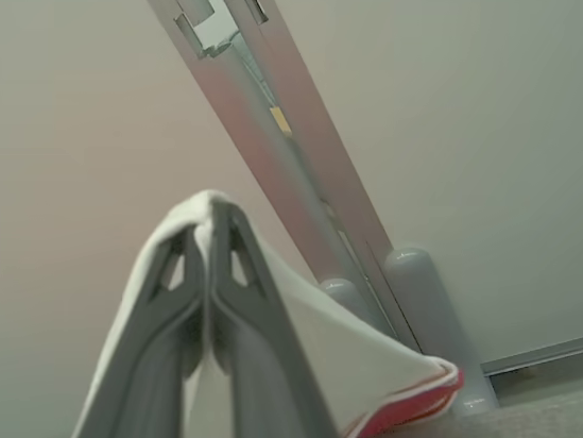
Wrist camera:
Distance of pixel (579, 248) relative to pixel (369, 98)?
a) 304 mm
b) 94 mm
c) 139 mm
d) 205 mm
d
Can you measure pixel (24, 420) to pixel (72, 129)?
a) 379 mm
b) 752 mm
a
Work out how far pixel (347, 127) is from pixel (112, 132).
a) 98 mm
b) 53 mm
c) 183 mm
c
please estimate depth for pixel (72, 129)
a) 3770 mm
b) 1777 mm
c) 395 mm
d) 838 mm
c
